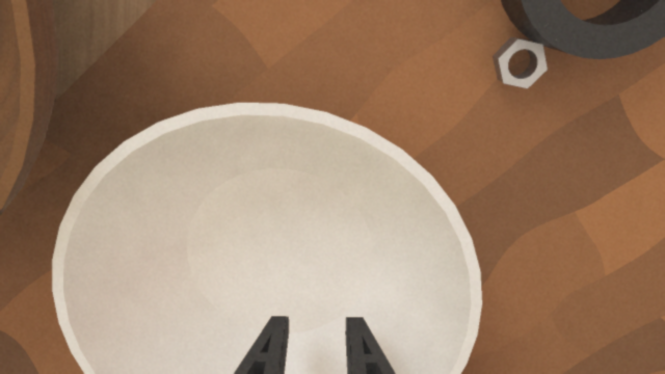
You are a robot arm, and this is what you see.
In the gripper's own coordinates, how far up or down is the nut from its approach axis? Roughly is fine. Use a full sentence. Measured in the wrist cam image, the nut's vertical distance from the end effector's aim line is 8 cm up.
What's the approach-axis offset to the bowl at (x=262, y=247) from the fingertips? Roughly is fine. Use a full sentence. To be level with the bowl at (x=262, y=247), the gripper must still advance 2 cm.
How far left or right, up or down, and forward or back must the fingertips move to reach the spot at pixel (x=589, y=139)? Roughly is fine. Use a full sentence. Expressed in the hand's own frame, the displacement to the spot at pixel (x=589, y=139) is 9 cm to the right, 5 cm up and 2 cm forward.
